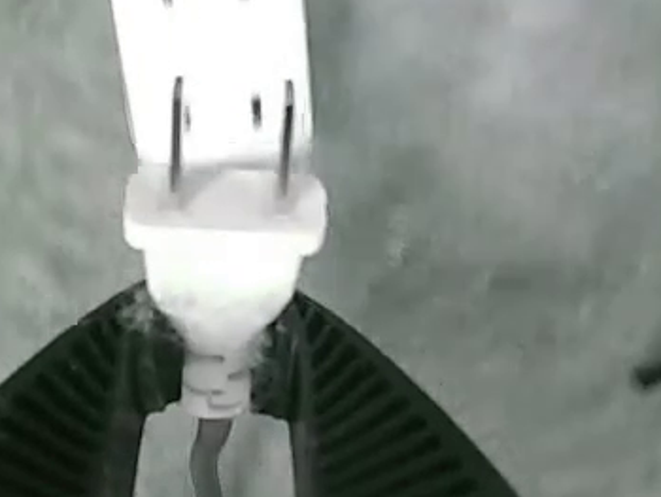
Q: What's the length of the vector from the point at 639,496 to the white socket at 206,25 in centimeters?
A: 15.2
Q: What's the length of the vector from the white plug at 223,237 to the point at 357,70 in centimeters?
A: 5.2
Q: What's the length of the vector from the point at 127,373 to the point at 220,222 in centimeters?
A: 2.4
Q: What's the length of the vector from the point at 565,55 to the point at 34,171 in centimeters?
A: 10.2
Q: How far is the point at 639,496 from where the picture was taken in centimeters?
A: 21.0
